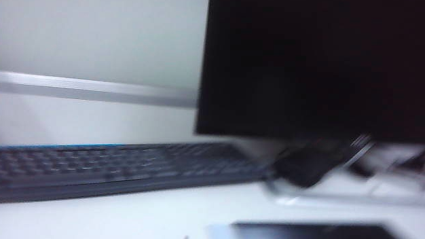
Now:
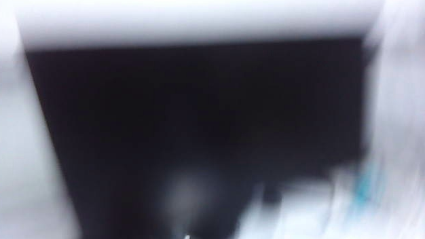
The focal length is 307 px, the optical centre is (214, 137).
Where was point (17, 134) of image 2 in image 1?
[161, 23]
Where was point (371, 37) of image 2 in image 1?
out of view
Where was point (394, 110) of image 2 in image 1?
out of view
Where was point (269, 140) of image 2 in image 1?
[400, 75]
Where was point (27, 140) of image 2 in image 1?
[167, 30]
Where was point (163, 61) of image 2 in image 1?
out of view
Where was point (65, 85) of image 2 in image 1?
out of view
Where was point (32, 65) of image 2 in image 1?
out of view
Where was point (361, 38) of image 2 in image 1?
out of view
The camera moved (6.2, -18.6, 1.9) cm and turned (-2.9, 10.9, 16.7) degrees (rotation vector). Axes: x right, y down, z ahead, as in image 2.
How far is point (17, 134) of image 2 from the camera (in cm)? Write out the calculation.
In image 1: (161, 23)
Lens distortion: small
With the camera's turn undone = (161, 23) rotated by (2.9, -10.9, -16.7) degrees = (61, 28)
Shift in y = 28 - 134 = -106 px
Pixels from centre = 28 - 137 = -109 px
Depth = (focal length · move down - pixels from centre · move ahead) / shift = (307 · (-18.6) - (-109) · 1.9) / (-106) = (-5710.2 - (-207.1)) / (-106) = -5503.1 / (-106) = 51.9 cm
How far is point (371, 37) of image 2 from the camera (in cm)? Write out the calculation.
In image 1: out of view, so can't triangulate
Depth by eye ≈ 52.5 cm
